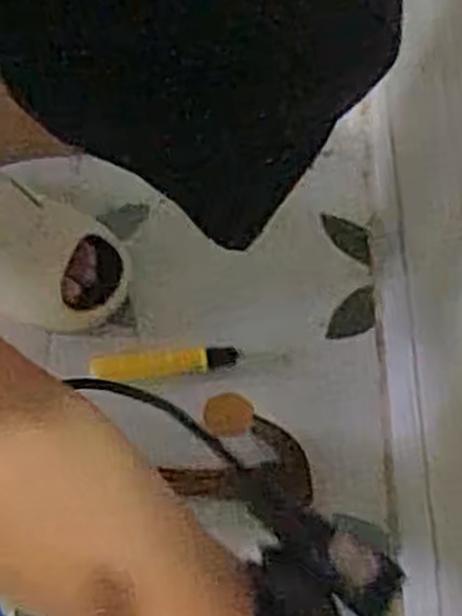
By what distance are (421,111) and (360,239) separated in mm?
124

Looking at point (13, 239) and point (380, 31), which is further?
point (13, 239)

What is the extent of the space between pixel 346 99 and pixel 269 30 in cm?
5.9

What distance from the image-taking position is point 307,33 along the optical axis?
0.471 m

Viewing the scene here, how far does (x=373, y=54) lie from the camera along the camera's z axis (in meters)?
0.456

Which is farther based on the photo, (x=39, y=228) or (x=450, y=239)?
(x=39, y=228)

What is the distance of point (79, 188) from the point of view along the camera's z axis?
722 millimetres

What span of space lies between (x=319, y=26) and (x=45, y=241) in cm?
32.6

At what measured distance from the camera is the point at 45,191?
2.336 feet

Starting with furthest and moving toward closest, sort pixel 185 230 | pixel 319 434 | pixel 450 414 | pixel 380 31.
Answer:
1. pixel 185 230
2. pixel 319 434
3. pixel 450 414
4. pixel 380 31

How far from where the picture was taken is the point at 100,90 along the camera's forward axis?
0.531 metres

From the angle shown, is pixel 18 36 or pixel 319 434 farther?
pixel 319 434

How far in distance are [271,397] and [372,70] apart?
30.3cm

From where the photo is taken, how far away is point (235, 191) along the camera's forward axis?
1.724ft

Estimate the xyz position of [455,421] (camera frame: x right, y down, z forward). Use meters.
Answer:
(0.137, 0.070, 0.513)

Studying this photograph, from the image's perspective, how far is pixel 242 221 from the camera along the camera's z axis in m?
0.528

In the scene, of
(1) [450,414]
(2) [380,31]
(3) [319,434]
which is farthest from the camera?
(3) [319,434]

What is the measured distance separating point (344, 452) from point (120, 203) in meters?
0.283

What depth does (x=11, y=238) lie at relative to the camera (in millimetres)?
694

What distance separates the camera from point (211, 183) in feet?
1.737

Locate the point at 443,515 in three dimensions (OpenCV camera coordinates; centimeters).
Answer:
(13.2, 12.9, 51.3)

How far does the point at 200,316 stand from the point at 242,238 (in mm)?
187

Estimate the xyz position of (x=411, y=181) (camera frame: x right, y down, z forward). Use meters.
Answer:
(0.144, -0.099, 0.692)
